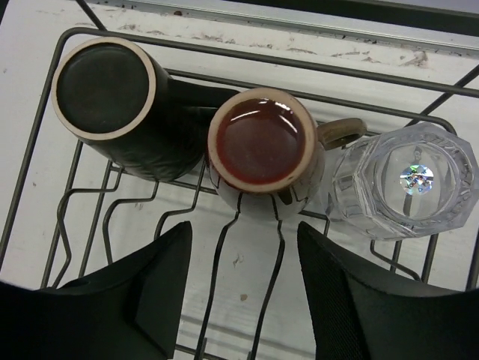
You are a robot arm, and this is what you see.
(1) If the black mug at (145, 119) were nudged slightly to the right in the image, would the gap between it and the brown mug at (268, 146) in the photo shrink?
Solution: yes
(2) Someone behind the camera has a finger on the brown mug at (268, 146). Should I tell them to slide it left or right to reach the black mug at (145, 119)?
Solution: left
